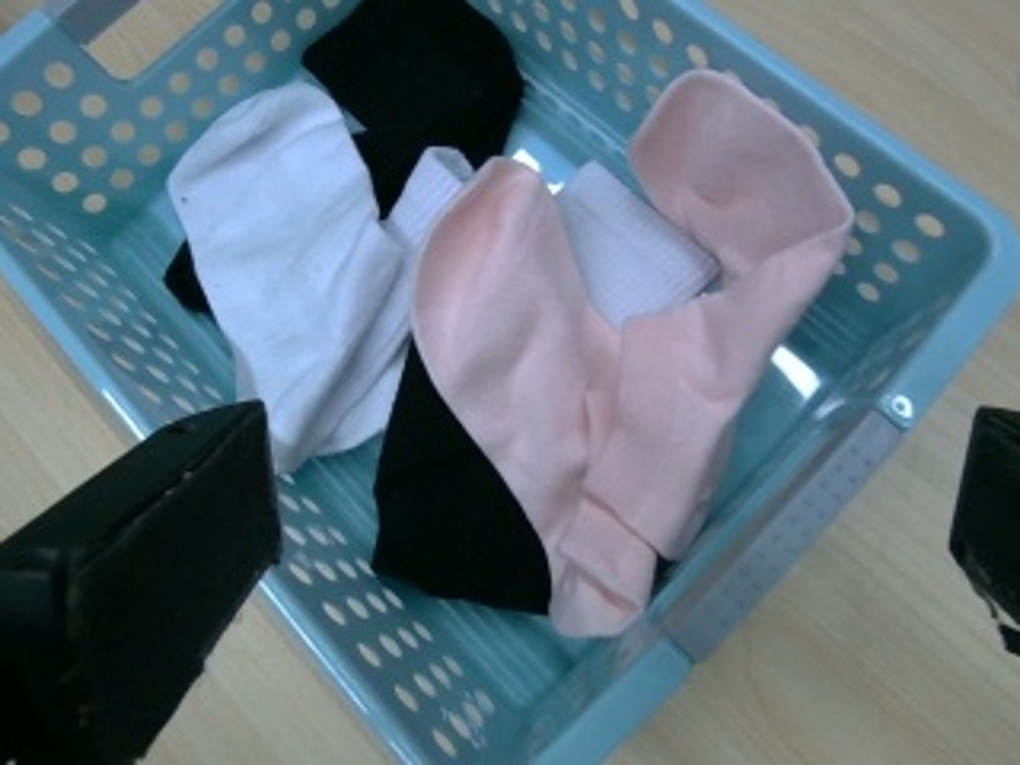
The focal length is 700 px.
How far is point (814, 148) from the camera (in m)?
0.211
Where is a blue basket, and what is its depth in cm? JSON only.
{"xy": [46, 141], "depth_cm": 25.8}
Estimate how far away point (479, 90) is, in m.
0.281
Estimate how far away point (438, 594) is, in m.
0.234
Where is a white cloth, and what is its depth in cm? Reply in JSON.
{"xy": [304, 266], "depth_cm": 25.9}
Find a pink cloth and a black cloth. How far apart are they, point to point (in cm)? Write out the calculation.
Pink cloth: pixel (594, 406), depth ≈ 23.8 cm
Black cloth: pixel (412, 68), depth ≈ 30.1 cm
Gap across the image ≈ 16.3 cm
Depth gap = 30.1 - 23.8 = 6.3 cm
Total distance = sqrt(gap across the image^2 + depth gap^2) = sqrt(16.3^2 + 6.3^2) = 17.5 cm
